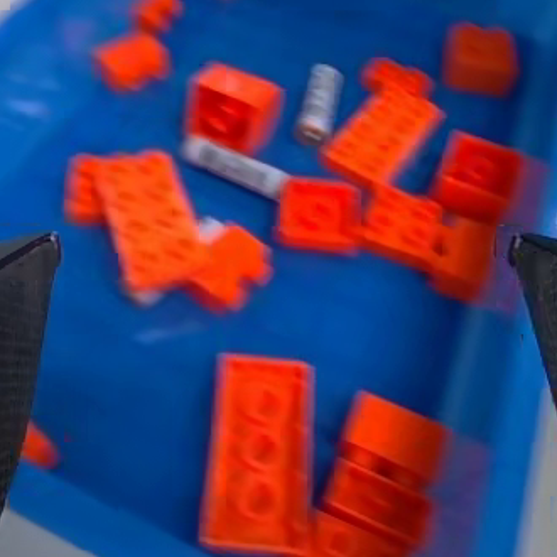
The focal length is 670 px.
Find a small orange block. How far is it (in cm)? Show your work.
Pixel: (257, 490)
Edges: (251, 552), (272, 359)
Apparent size = sqrt((272 - 251)**2 + (552 - 359)**2) = 194 px
Actual size ~ 5.9 cm
Depth = focal length * actual size / apparent size = 670 * 5.9 / 194 = 20.4 cm
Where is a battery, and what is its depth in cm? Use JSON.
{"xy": [314, 127], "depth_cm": 29.7}
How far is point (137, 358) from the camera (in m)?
0.241
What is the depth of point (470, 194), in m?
0.265
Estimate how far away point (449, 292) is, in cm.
25.3
